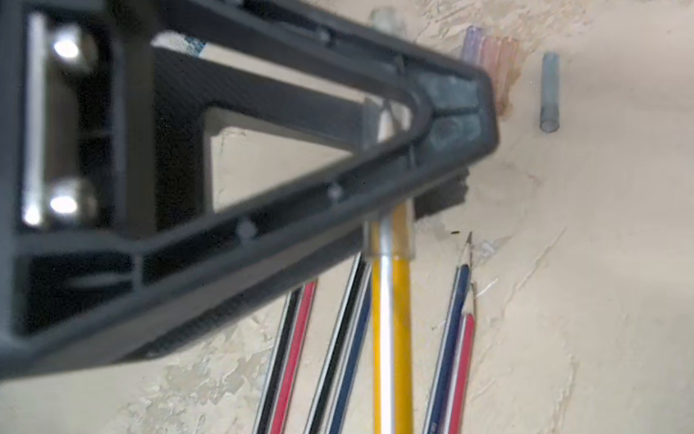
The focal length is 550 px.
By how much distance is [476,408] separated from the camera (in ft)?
0.79

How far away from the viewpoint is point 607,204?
0.813 feet

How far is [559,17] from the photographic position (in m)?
0.31

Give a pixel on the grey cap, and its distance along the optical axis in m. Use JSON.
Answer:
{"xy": [551, 93], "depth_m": 0.289}

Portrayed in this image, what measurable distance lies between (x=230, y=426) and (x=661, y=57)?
29.1 centimetres

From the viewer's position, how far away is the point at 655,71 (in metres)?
0.26

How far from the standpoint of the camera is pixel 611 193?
249mm

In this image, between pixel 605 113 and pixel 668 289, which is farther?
pixel 605 113

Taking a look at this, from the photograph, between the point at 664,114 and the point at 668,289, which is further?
the point at 664,114

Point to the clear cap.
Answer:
(390, 236)

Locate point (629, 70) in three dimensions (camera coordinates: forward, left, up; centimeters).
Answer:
(27.2, -14.7, 7.1)

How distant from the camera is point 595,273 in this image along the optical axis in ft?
0.78

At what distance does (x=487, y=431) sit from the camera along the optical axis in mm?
235

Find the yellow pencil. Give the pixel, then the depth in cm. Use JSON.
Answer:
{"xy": [393, 358], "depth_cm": 11.1}

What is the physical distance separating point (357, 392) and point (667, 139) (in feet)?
0.61

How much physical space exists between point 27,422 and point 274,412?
0.23 meters

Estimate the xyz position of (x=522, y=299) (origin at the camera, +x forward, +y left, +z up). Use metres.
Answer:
(0.251, -0.082, -0.035)

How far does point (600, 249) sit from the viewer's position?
0.24 m
